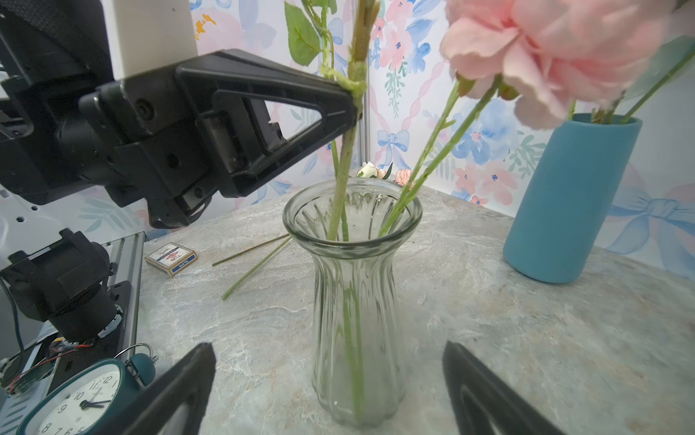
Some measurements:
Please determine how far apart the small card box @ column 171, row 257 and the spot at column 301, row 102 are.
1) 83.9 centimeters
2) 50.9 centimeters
2
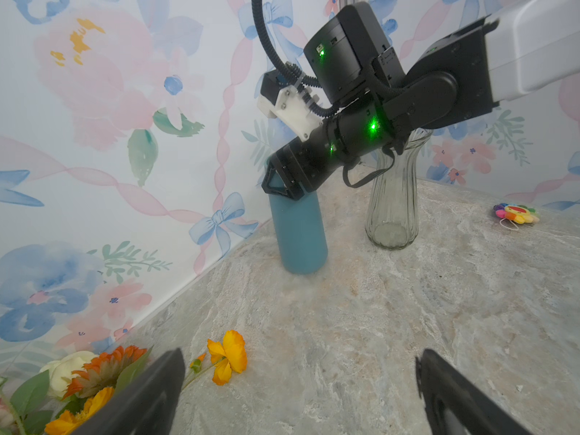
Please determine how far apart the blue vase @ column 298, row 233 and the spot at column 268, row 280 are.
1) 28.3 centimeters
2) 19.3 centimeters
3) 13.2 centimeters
3
